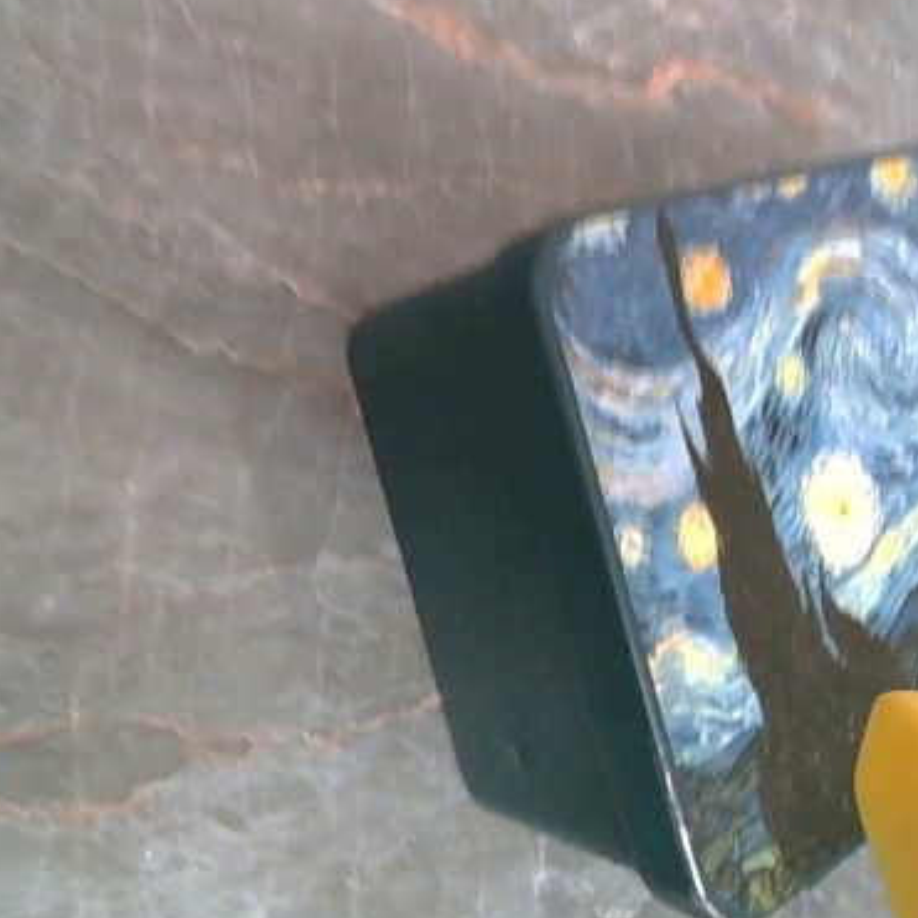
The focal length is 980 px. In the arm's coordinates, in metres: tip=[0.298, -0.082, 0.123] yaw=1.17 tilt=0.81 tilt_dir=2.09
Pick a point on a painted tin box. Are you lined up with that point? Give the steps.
Painted tin box: pixel (748, 456)
Going straight down, the gripper lands at: (106, 640)
Offset right in the picture: about 0.098 m
Offset up in the picture: about 0.034 m
Picture right, in the arm's axes = (cos(yaw), sin(yaw)) = (cos(1.17), sin(1.17)) = (0.390, 0.921)
Picture up, in the arm's axes = (-sin(yaw), cos(yaw)) = (-0.921, 0.390)
Move = offset right * picture right + offset up * picture up = 0.098 * (0.390, 0.921) + 0.034 * (-0.921, 0.390) = (0.007, 0.104) m
New position = tip + move = (0.298, -0.082) + (0.007, 0.104) = (0.305, 0.022) m
Length of the move = sqrt(0.007^2 + 0.104^2) = 0.104 m
Lined up (within 0.02 m)? 0.104 >= 0.02, so no
